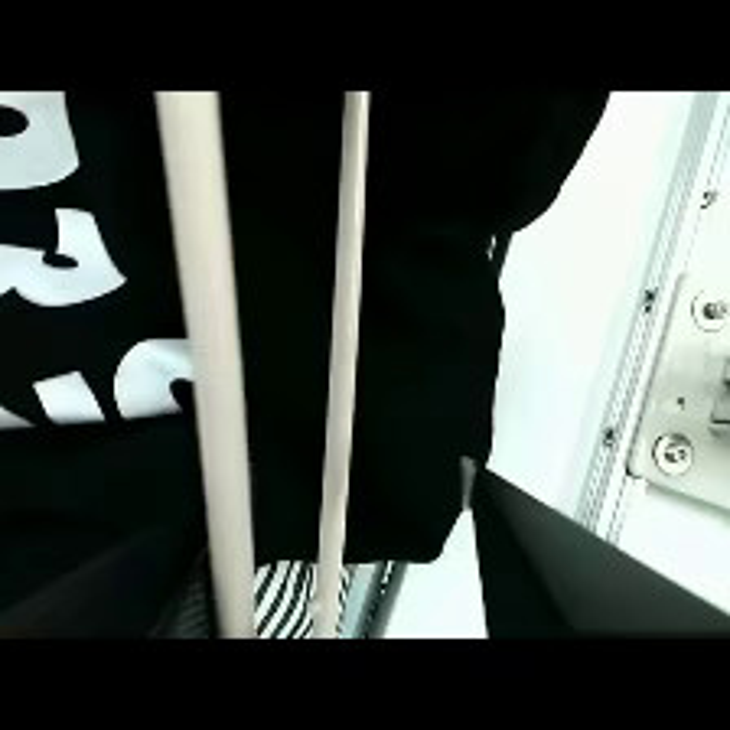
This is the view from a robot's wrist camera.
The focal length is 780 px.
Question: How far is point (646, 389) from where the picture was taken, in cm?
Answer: 36.9 cm

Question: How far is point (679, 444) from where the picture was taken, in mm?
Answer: 365 mm

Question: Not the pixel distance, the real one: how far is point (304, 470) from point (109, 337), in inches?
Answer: 3.0 in

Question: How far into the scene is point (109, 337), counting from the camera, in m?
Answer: 0.249 m

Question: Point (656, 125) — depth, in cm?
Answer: 38.0 cm

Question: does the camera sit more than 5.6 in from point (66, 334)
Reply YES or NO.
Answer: YES

